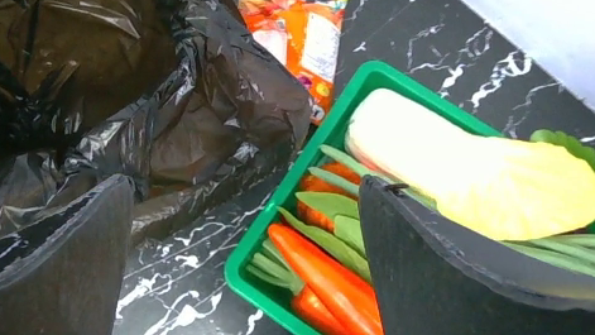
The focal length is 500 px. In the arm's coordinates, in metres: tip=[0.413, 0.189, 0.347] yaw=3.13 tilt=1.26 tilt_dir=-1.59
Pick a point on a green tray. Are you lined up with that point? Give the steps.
Green tray: at (373, 75)
Where the gripper would land if lowered straight down: (243, 277)
Offset right in the picture ≈ 0.122 m
Offset up in the picture ≈ 0.180 m
Picture right, in the arm's axes = (cos(yaw), sin(yaw)) = (cos(3.13), sin(3.13)) = (-1.000, 0.012)
Picture up, in the arm's axes = (-sin(yaw), cos(yaw)) = (-0.012, -1.000)
Move = offset right * picture right + offset up * picture up = 0.122 * (-1.000, 0.012) + 0.180 * (-0.012, -1.000) = (-0.124, -0.179) m
Target = tip + move = (0.413, 0.189) + (-0.124, -0.179) = (0.289, 0.010) m
Length of the move = sqrt((-0.124)^2 + (-0.179)^2) = 0.218 m
Lined up (within 0.02 m)? 0.218 >= 0.02, so no
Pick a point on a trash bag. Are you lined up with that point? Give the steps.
Trash bag: at (44, 30)
Where the gripper would land if lowered straight down: (243, 277)
Offset right in the picture ≈ -0.174 m
Offset up in the picture ≈ 0.203 m
Picture right, in the arm's axes = (cos(yaw), sin(yaw)) = (cos(3.13), sin(3.13)) = (-1.000, 0.012)
Picture up, in the arm's axes = (-sin(yaw), cos(yaw)) = (-0.012, -1.000)
Move = offset right * picture right + offset up * picture up = -0.174 * (-1.000, 0.012) + 0.203 * (-0.012, -1.000) = (0.172, -0.205) m
Target = tip + move = (0.413, 0.189) + (0.172, -0.205) = (0.585, -0.016) m
Length of the move = sqrt(0.172^2 + (-0.205)^2) = 0.268 m
Lined up (within 0.02 m)? 0.268 >= 0.02, so no
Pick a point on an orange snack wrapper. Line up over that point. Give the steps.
Orange snack wrapper: at (297, 30)
Where the gripper would land if lowered straight down: (243, 277)
Offset right in the picture ≈ 0.052 m
Offset up in the picture ≈ 0.232 m
Picture right, in the arm's axes = (cos(yaw), sin(yaw)) = (cos(3.13), sin(3.13)) = (-1.000, 0.012)
Picture up, in the arm's axes = (-sin(yaw), cos(yaw)) = (-0.012, -1.000)
Move = offset right * picture right + offset up * picture up = 0.052 * (-1.000, 0.012) + 0.232 * (-0.012, -1.000) = (-0.055, -0.231) m
Target = tip + move = (0.413, 0.189) + (-0.055, -0.231) = (0.358, -0.042) m
Length of the move = sqrt((-0.055)^2 + (-0.231)^2) = 0.237 m
Lined up before moving (within 0.02 m)? 0.237 >= 0.02, so no
